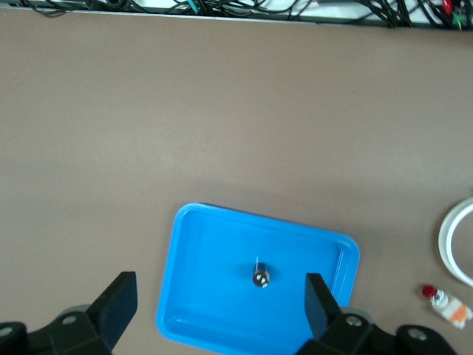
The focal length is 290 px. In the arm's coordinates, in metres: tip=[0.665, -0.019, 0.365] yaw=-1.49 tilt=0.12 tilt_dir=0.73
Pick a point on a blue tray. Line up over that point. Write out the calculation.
Blue tray: at (212, 308)
Where the gripper would land: (247, 217)
Error right in the picture ≈ -0.073 m
Error up in the picture ≈ -0.181 m
Picture right, in the arm's axes = (cos(yaw), sin(yaw)) = (cos(-1.49), sin(-1.49)) = (0.081, -0.997)
Picture up, in the arm's axes = (-sin(yaw), cos(yaw)) = (0.997, 0.081)
Move = error right × picture right + error up × picture up = -0.073 × (0.081, -0.997) + (-0.181) × (0.997, 0.081) = (-0.186, 0.058) m
Goal = tip + move = (0.665, -0.019) + (-0.186, 0.058) = (0.479, 0.039) m
Distance to move = √((-0.186)² + 0.058²) = 0.195 m
Lined up already (within 0.02 m)? 0.195 ≥ 0.02, so no
